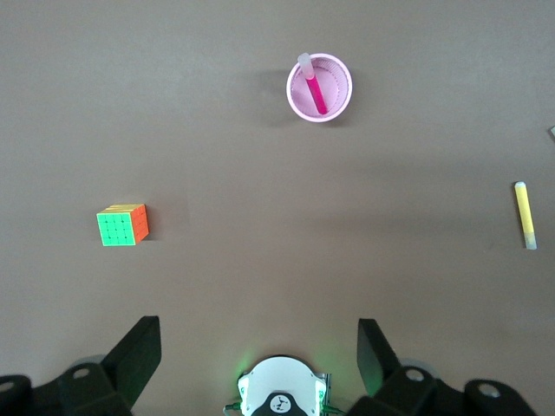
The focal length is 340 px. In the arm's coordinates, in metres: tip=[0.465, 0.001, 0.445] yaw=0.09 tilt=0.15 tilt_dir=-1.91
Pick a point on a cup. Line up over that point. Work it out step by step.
Cup: pixel (339, 104)
Going straight down, the gripper lands at: (289, 190)
Error right in the picture ≈ 0.076 m
Error up in the picture ≈ 0.140 m
Picture right, in the arm's axes = (cos(yaw), sin(yaw)) = (cos(0.09), sin(0.09)) = (0.996, 0.090)
Picture up, in the arm's axes = (-sin(yaw), cos(yaw)) = (-0.090, 0.996)
Move = error right × picture right + error up × picture up = 0.076 × (0.996, 0.090) + 0.140 × (-0.090, 0.996) = (0.063, 0.146) m
New position = tip + move = (0.465, 0.001) + (0.063, 0.146) = (0.528, 0.147) m
Length of the move = √(0.063² + 0.146²) = 0.159 m
Lined up already (within 0.02 m)? 0.159 ≥ 0.02, so no
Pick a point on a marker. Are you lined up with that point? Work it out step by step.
Marker: pixel (315, 91)
Going straight down, the gripper lands at: (289, 190)
Error right in the picture ≈ 0.042 m
Error up in the picture ≈ 0.160 m
Picture right, in the arm's axes = (cos(yaw), sin(yaw)) = (cos(0.09), sin(0.09)) = (0.996, 0.090)
Picture up, in the arm's axes = (-sin(yaw), cos(yaw)) = (-0.090, 0.996)
Move = error right × picture right + error up × picture up = 0.042 × (0.996, 0.090) + 0.160 × (-0.090, 0.996) = (0.027, 0.163) m
New position = tip + move = (0.465, 0.001) + (0.027, 0.163) = (0.492, 0.164) m
Length of the move = √(0.027² + 0.163²) = 0.165 m
Lined up (within 0.02 m)? 0.165 ≥ 0.02, so no
